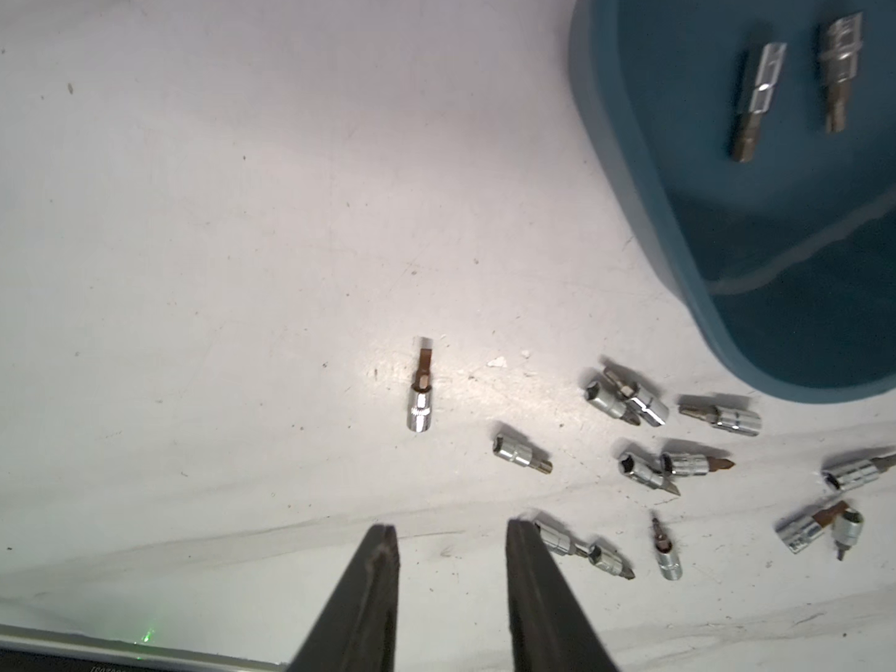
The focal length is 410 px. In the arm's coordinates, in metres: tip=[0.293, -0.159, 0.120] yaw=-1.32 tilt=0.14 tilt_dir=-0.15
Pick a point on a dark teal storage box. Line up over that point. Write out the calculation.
Dark teal storage box: pixel (832, 254)
Where the gripper would land: (415, 335)
Error right in the picture ≈ 0.167 m
Error up in the picture ≈ 0.039 m
Picture right, in the arm's axes = (cos(yaw), sin(yaw)) = (cos(-1.32), sin(-1.32)) = (0.248, -0.969)
Picture up, in the arm's axes = (-sin(yaw), cos(yaw)) = (0.969, 0.248)
Move = error right · picture right + error up · picture up = 0.167 · (0.248, -0.969) + 0.039 · (0.969, 0.248) = (0.079, -0.152) m
Target = tip + move = (0.293, -0.159) + (0.079, -0.152) = (0.372, -0.311) m
Distance to move = √(0.079² + (-0.152)²) = 0.171 m
Lined up before moving (within 0.02 m)? 0.171 ≥ 0.02, so no
